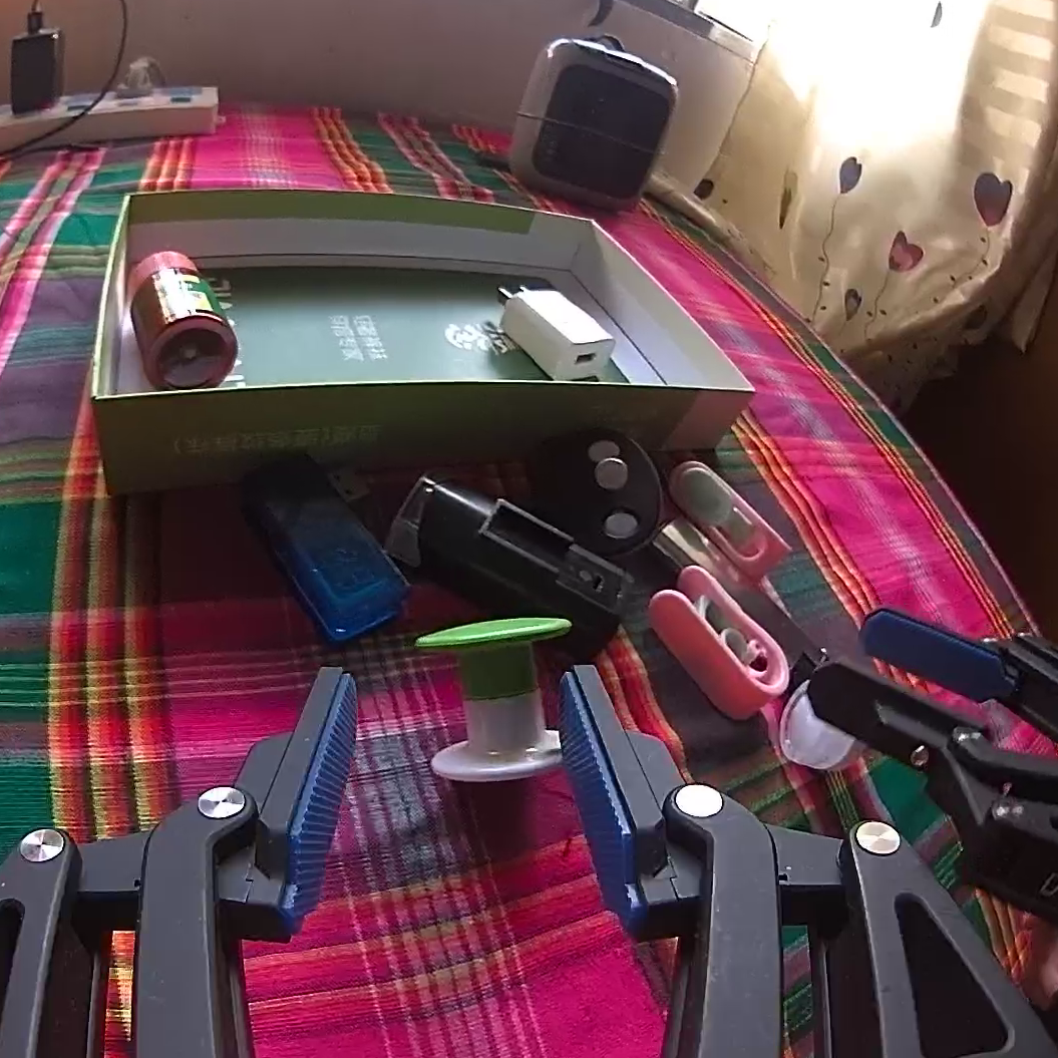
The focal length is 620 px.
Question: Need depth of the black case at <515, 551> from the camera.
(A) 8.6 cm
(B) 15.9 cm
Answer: (B) 15.9 cm

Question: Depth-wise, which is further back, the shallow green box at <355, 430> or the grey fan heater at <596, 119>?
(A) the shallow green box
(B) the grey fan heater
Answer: (B) the grey fan heater

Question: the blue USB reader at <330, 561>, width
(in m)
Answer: 0.024 m

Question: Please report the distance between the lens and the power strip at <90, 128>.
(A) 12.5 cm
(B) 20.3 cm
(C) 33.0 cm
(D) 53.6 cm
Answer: (C) 33.0 cm

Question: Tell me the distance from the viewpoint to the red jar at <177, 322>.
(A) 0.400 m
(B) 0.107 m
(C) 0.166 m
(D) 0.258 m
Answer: (C) 0.166 m

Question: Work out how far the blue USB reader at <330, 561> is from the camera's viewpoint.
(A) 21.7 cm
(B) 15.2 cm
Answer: (B) 15.2 cm

